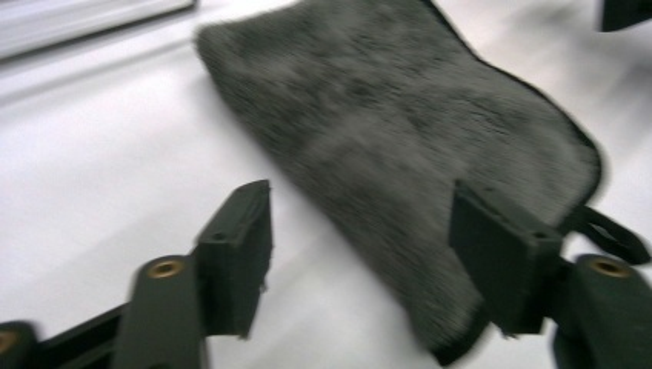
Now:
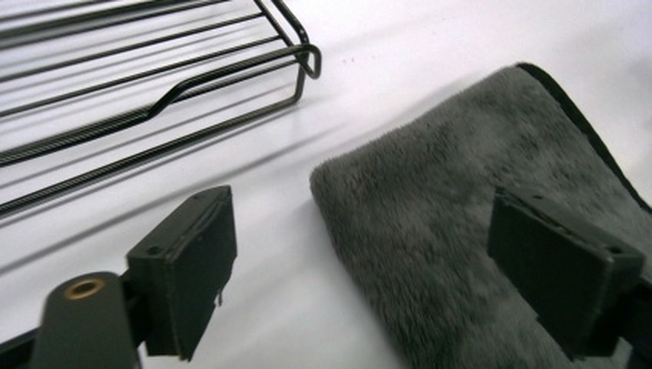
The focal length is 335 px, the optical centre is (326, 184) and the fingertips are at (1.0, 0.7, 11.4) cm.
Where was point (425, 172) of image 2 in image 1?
[292, 36]
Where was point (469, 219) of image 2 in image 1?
[329, 64]
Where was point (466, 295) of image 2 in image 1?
[319, 109]
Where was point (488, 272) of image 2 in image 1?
[338, 95]
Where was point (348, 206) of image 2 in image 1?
[225, 55]
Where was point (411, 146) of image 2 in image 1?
[281, 18]
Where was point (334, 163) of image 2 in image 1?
[212, 28]
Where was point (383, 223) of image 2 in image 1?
[255, 68]
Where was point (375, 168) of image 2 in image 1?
[250, 32]
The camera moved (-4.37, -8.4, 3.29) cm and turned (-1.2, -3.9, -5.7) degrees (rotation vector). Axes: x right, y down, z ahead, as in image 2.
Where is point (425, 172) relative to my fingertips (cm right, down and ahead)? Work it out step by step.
Same point in image 1: (292, 36)
Lens distortion: small
With the camera's turn undone = (292, 36) rotated by (1.2, 3.9, 5.7) degrees = (330, 26)
Parallax in y = 26 - 172 = -146 px
Pixels from centre = 26 - 184 = -158 px
Depth = (focal length * move down - pixels from centre * move ahead) / parallax = (335 * (-8.4) - (-158) * 3.29) / (-146) = (-2814 - (-519.82)) / (-146) = -2294.18 / (-146) = 15.7 cm
Right of the camera = (x - centre x) * depth / focal length = (425 - 326) * 15.7 / 335 = 4.6 cm
Down from the camera = (y - centre y) * depth / focal length = (172 - 184) * 15.7 / 335 = -0.6 cm
Offset = (right, down, depth) - fingertips = (4.6, -0.6, 15.7) - (1.0, 0.7, 11.4) = (3.6, -1.3, 4.3) cm
Would the fingertips close on that exact spot? no
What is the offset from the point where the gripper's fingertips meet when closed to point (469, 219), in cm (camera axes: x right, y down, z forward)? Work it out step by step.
Same point in image 1: (329, 64)
Lens distortion: small
With the camera's turn undone = (329, 64) rotated by (1.2, 3.9, 5.7) degrees = (364, 58)
Parallax in y = 58 - 219 = -161 px
Pixels from centre = 58 - 184 = -126 px
Depth = (focal length * move down - pixels from centre * move ahead) / parallax = (335 * (-8.4) - (-126) * 3.29) / (-161) = (-2814 - (-414.54)) / (-161) = -2399.46 / (-161) = 14.9 cm
Right of the camera = (x - centre x) * depth / focal length = (469 - 326) * 14.9 / 335 = 6.4 cm
Down from the camera = (y - centre y) * depth / focal length = (219 - 184) * 14.9 / 335 = 1.6 cm
Offset = (right, down, depth) - fingertips = (6.4, 1.6, 14.9) - (1.0, 0.7, 11.4) = (5.4, 0.9, 3.5) cm
Would the fingertips close on that exact spot? no
